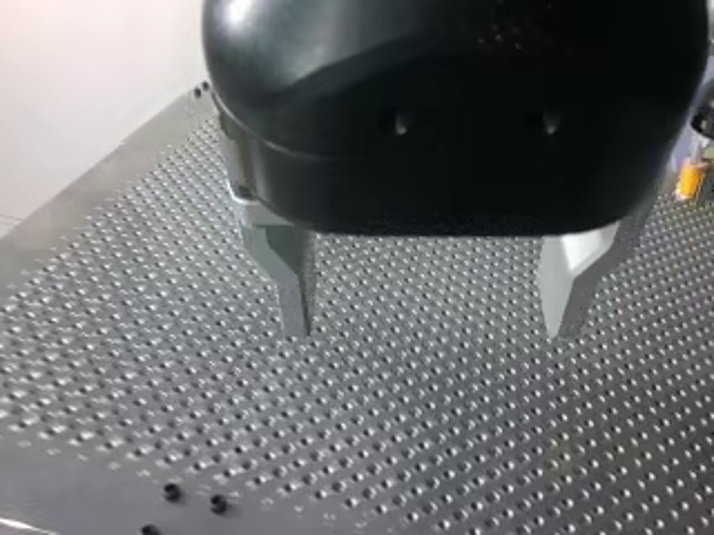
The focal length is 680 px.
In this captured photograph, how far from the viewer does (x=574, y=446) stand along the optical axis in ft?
1.596

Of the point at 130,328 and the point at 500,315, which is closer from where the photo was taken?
the point at 130,328

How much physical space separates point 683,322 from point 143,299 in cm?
49.2

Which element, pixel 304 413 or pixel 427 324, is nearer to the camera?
pixel 304 413

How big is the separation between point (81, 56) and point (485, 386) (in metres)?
1.467

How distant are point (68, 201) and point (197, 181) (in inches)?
5.22

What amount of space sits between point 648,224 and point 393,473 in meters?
0.507

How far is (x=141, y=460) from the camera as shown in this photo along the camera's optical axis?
437mm

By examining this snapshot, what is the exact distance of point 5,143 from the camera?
6.023 feet

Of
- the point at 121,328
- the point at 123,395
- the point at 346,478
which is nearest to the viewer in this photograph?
the point at 346,478

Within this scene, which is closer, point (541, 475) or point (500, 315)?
point (541, 475)

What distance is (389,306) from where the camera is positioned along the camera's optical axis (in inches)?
23.77

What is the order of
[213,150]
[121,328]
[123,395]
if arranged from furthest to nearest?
[213,150] → [121,328] → [123,395]

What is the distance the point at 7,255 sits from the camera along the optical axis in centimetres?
60.2

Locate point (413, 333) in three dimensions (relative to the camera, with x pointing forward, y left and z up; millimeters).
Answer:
(575, -49, -56)

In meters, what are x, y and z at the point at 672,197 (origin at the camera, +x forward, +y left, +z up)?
(0.860, -0.404, 0.090)

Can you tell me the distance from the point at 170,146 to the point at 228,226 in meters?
0.191

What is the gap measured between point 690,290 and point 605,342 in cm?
15.2

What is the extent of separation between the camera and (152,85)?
1646 mm

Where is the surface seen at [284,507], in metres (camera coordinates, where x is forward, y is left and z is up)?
(0.419, 0.045, -0.149)

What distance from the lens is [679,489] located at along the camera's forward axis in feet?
1.521

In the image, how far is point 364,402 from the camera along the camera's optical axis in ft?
1.648

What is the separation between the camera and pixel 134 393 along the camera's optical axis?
48.4 centimetres
